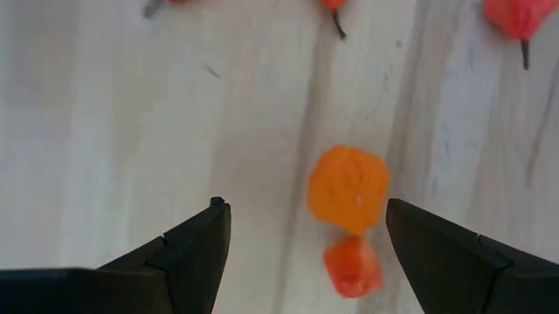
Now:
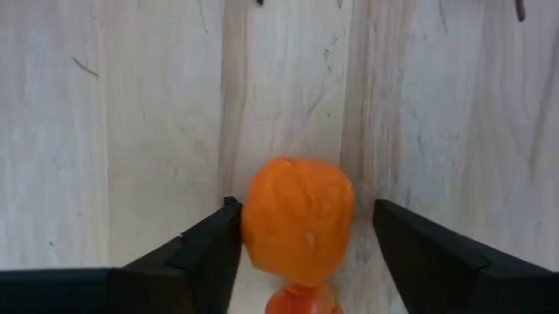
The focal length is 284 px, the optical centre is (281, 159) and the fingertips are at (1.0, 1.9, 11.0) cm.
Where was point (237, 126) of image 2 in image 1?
[315, 124]
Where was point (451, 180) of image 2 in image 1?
[467, 176]
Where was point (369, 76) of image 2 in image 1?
[414, 96]
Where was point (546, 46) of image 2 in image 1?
[544, 89]
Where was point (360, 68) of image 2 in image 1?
[408, 90]
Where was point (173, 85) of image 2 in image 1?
[273, 89]
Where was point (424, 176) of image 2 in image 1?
[447, 171]
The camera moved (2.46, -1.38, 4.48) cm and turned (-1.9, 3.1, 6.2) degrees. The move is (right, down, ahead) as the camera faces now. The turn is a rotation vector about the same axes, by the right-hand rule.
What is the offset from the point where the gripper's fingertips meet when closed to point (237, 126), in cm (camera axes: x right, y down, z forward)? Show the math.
In image 1: (315, 124)
Lens distortion: small
Without the rotation = (315, 124) rotated by (1.9, -3.1, -6.2) degrees = (295, 112)
Disparity in x = 295 - 237 = 58 px
Pixels from centre = 295 - 281 = 14 px
Depth = (focal length * move right - pixels from centre * move ahead) / disparity = (284 * 2.46 - 14 * 4.48) / 58 = (698.64 - 62.72) / 58 = 635.92 / 58 = 11.0 cm
Right of the camera = (x - centre x) * depth / focal length = (237 - 281) * 11.0 / 284 = -1.7 cm
Down from the camera = (y - centre y) * depth / focal length = (126 - 159) * 11.0 / 284 = -1.3 cm
Offset = (right, down, depth) - fingertips = (-1.7, -1.3, 11.0) - (1.0, 1.9, 11.0) = (-2.7, -3.2, 0.0) cm
Would closing now pinch that exact spot? no
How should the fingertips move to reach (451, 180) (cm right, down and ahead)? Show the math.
In image 1: (467, 176)
Lens distortion: small
Without the rotation = (467, 176) rotated by (1.9, -3.1, -6.2) degrees = (446, 147)
Disparity in y = 147 - 180 = -33 px
Pixels from centre = 147 - 159 = -12 px
Depth = (focal length * move down - pixels from centre * move ahead) / disparity = (284 * (-1.38) - (-12) * 4.48) / (-33) = (-391.92 - (-53.76)) / (-33) = -338.16 / (-33) = 10.2 cm
Right of the camera = (x - centre x) * depth / focal length = (451 - 281) * 10.2 / 284 = 6.1 cm
Down from the camera = (y - centre y) * depth / focal length = (180 - 159) * 10.2 / 284 = 0.8 cm
Offset = (right, down, depth) - fingertips = (6.1, 0.8, 10.2) - (1.0, 1.9, 11.0) = (5.1, -1.1, -0.8) cm
Would closing now pinch that exact spot? no
